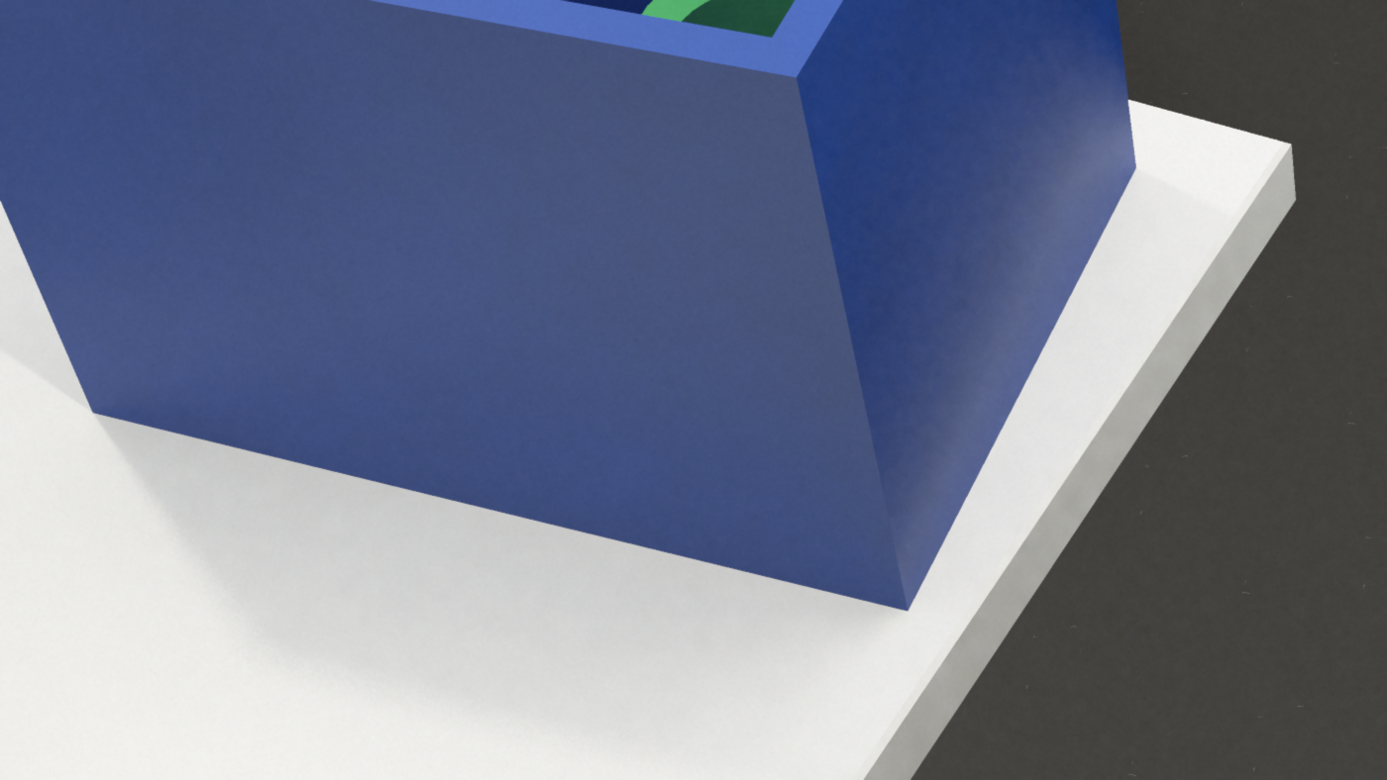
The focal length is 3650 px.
Operator: the depth at point (389, 525) in centimetres?
Robot: approx. 117.0 centimetres
Operator: how far is it point (180, 8) to point (389, 525)
[centimetres]
Robot: approx. 20.5 centimetres
Operator: How far does the camera sit from point (1370, 179) in centimetres?
Robot: approx. 245.7 centimetres
